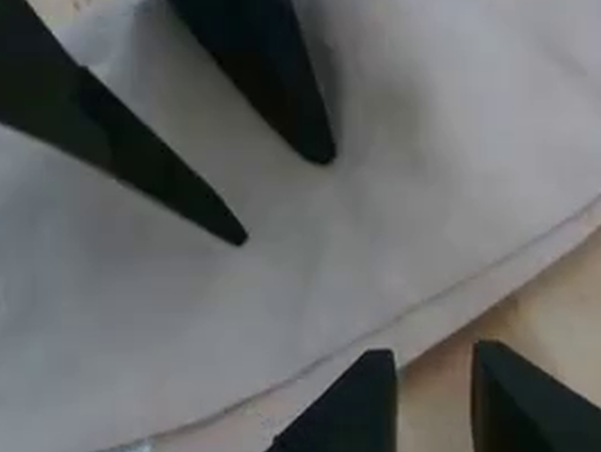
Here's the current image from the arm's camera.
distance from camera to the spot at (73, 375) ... 189 millimetres.
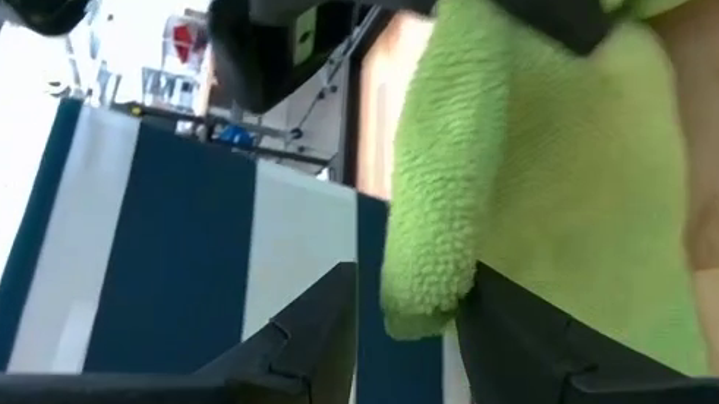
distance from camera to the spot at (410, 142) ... 100 millimetres.
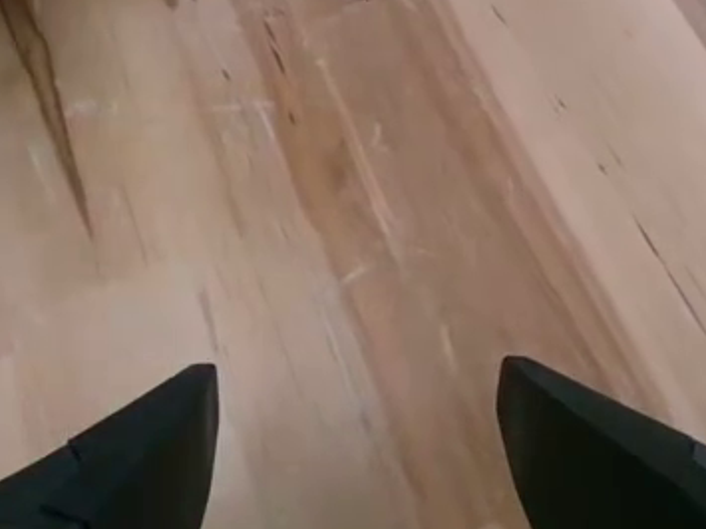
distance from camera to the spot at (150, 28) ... 168 millimetres.
